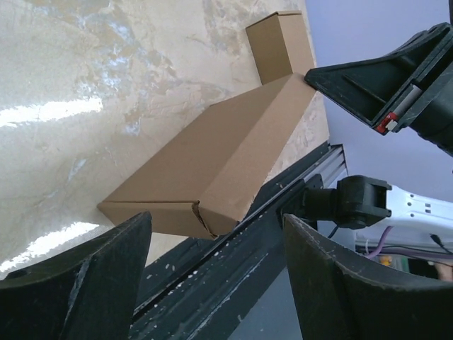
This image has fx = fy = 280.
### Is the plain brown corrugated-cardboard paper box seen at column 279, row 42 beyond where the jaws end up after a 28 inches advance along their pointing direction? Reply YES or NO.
NO

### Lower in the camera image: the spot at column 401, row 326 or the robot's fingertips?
the spot at column 401, row 326

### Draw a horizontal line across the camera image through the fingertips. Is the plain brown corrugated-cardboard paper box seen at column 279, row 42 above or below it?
above

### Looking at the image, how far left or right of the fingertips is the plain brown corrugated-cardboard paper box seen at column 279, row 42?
right by 8.7 centimeters

